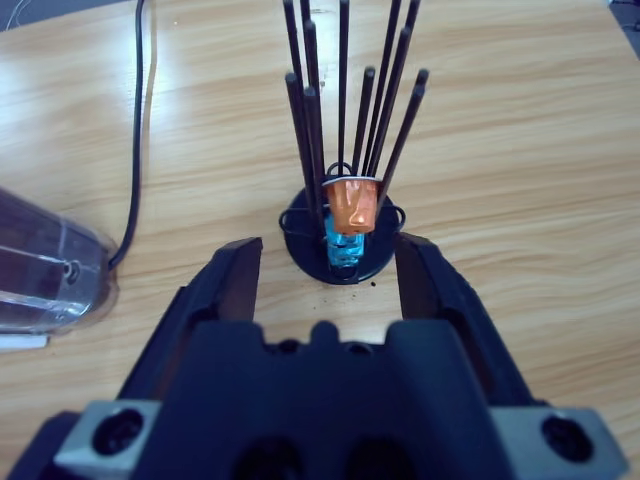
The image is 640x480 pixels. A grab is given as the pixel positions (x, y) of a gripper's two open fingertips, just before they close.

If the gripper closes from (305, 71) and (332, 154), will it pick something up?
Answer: Yes

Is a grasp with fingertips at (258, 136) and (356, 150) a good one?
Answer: Yes

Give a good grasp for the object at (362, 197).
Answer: [[267, 135], [347, 142]]

